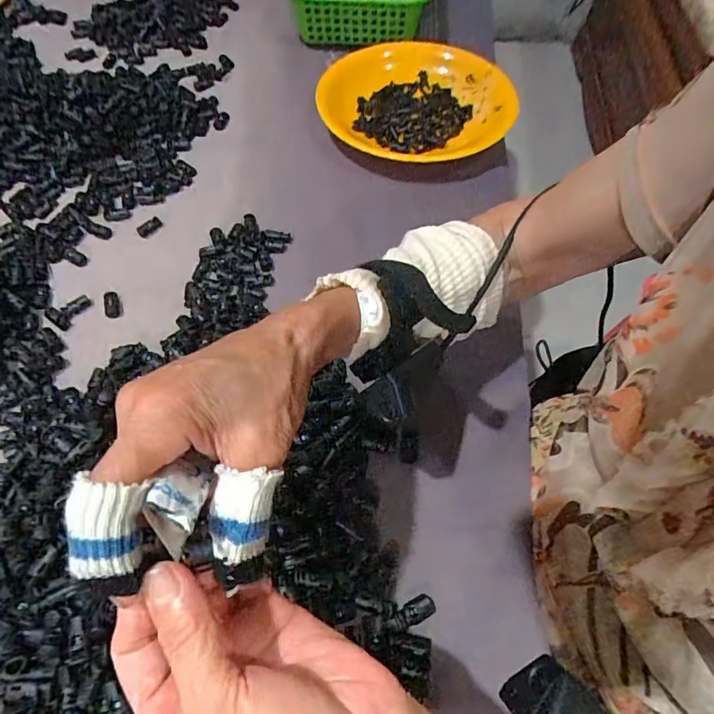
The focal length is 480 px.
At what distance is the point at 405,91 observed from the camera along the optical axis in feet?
2.164

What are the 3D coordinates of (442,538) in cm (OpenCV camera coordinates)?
(6.6, 14.0, 36.9)

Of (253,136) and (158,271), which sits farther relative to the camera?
(253,136)

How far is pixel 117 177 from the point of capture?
56.2 centimetres

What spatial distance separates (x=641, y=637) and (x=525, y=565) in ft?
0.298

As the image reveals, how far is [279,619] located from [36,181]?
0.584 meters

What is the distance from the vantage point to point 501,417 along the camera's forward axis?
1.359 ft

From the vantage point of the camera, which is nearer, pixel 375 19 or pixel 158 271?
pixel 158 271

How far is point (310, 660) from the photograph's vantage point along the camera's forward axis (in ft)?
0.630

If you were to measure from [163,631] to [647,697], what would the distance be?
28.3cm

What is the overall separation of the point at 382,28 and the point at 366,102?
0.146 m

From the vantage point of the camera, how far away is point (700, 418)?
0.204 metres

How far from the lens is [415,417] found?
0.408 metres

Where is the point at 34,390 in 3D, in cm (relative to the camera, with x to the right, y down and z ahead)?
(-28.4, 3.0, 42.0)

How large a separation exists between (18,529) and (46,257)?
0.291 meters

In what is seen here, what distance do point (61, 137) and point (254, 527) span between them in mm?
602

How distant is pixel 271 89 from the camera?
67.3 centimetres

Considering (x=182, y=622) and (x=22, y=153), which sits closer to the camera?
(x=182, y=622)

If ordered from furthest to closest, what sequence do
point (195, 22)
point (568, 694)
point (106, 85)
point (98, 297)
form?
point (195, 22)
point (106, 85)
point (98, 297)
point (568, 694)

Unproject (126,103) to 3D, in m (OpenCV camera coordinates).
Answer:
(-0.289, -0.318, 0.597)

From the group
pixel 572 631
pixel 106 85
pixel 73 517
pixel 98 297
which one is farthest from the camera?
pixel 106 85

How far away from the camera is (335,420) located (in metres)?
0.392

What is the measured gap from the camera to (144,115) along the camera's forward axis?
60.0 centimetres
